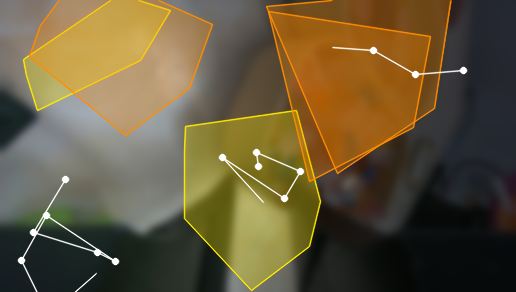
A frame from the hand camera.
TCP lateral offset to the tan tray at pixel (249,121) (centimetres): 0.6 left
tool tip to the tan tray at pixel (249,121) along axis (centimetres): 1.3
